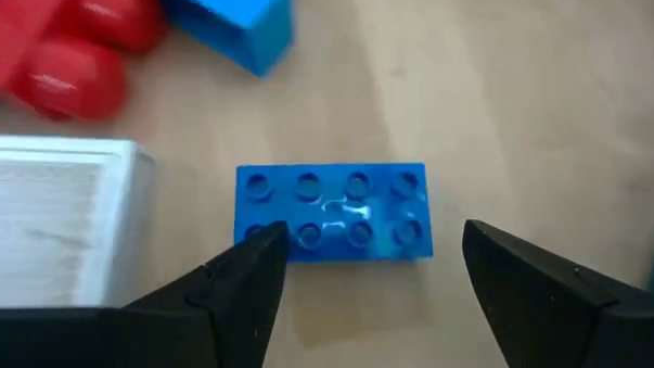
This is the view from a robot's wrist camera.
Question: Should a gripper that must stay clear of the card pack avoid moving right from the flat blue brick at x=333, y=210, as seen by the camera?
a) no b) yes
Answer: a

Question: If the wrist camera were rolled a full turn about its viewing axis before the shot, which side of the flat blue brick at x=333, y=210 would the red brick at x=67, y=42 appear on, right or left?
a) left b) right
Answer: a

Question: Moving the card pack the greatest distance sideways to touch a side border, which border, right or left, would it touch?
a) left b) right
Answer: b

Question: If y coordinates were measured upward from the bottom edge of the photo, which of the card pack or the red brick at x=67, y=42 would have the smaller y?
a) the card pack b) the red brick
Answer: a

